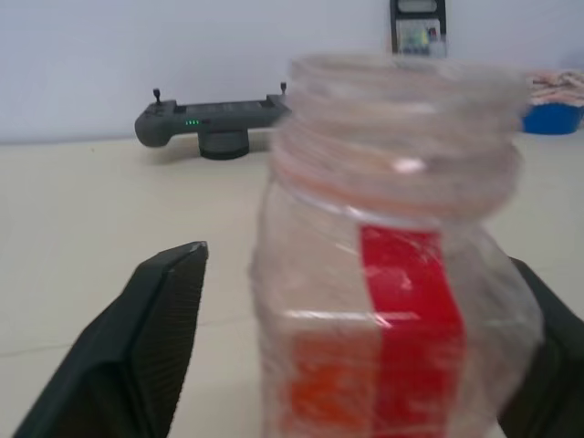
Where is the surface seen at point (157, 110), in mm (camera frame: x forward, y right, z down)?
(427, -162, -132)

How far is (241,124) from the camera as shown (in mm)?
432

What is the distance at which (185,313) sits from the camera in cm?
8.1

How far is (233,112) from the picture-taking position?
1.421 ft

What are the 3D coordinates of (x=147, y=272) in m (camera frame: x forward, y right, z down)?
(0.074, -0.030, 0.011)

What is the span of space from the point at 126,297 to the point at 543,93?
1.939ft

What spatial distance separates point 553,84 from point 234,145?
0.433 m

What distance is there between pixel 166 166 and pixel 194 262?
375 mm

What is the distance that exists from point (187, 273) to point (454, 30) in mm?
612

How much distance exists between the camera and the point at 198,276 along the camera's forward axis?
0.093m

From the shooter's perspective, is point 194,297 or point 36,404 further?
point 194,297

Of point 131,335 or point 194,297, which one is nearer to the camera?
point 131,335

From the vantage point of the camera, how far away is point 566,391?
0.208ft

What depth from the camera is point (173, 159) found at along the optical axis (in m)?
0.455

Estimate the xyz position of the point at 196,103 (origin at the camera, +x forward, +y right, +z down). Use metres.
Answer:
(0.520, -0.140, -0.171)

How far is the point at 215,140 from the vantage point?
1.440 feet

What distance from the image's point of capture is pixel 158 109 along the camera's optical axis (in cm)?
43.4

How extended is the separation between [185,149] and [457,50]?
441 millimetres

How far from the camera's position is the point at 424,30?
0.508 m
